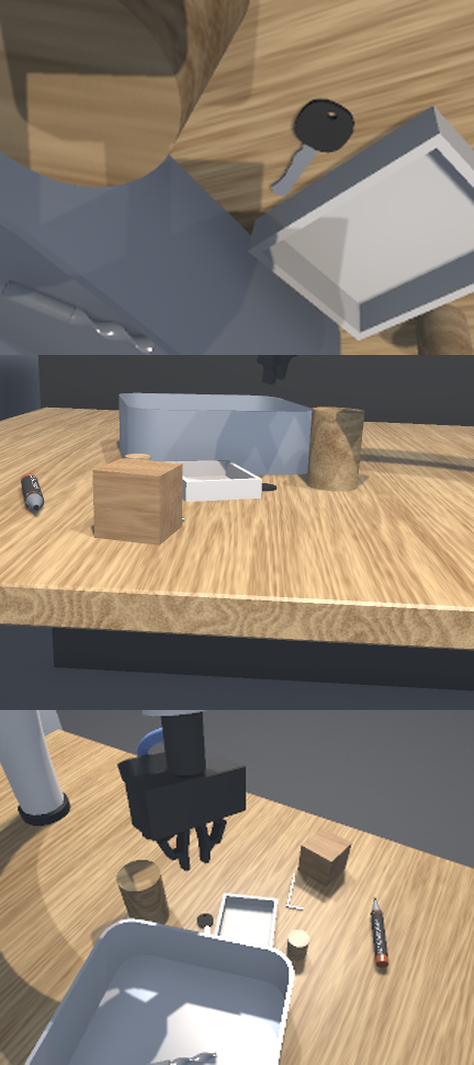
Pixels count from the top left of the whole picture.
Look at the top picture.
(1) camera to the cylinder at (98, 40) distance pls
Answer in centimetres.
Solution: 10.7
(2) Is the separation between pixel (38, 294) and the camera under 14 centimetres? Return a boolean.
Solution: False
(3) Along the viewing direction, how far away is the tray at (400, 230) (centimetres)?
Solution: 23.3
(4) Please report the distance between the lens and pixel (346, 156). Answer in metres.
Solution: 0.217
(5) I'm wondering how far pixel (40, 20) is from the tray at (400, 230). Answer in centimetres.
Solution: 18.3
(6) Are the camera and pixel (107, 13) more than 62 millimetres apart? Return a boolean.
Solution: True
